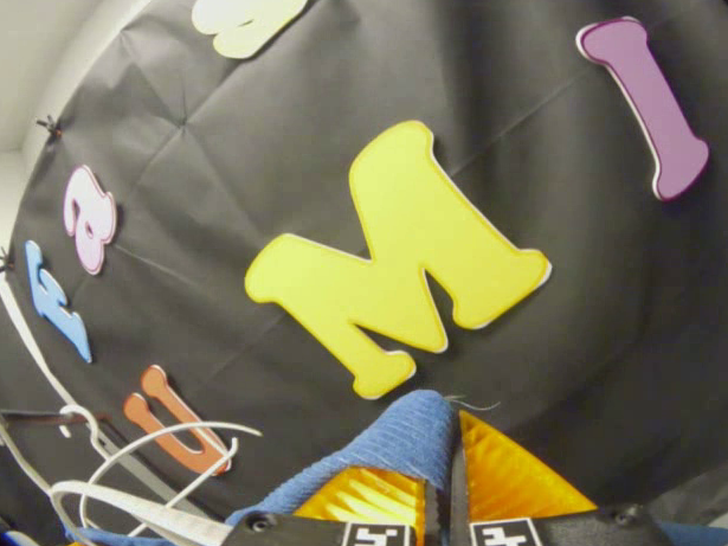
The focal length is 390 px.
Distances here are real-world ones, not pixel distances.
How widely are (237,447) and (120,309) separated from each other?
0.368 m

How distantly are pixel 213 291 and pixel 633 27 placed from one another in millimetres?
759

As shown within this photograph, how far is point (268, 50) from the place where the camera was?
0.473m

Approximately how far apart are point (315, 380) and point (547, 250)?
15.05 inches

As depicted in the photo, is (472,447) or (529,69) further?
(529,69)

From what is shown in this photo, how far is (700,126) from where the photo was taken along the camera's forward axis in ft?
1.073

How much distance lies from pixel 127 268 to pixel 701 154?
935 mm

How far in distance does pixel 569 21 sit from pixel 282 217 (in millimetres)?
497

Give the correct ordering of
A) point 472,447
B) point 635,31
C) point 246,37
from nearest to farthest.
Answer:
point 472,447
point 635,31
point 246,37

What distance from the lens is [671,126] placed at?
1.110ft

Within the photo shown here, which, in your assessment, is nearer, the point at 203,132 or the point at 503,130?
the point at 503,130

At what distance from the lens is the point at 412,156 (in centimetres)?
42.8

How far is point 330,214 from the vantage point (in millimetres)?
477

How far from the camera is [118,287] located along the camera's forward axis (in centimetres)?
59.8

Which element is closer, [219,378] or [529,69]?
[529,69]

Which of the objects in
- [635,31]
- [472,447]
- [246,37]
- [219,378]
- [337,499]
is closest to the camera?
[337,499]

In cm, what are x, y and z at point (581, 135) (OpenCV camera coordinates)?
(25.5, -19.1, 37.3)

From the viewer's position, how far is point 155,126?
0.546 metres

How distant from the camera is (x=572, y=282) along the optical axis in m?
0.413

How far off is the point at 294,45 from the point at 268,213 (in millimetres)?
288

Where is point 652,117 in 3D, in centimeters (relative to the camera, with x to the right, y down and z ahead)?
(36.0, -23.2, 34.2)

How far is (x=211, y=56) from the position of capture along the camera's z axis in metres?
0.500

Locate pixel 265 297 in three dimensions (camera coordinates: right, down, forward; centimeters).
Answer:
(-14.0, 4.0, 52.4)
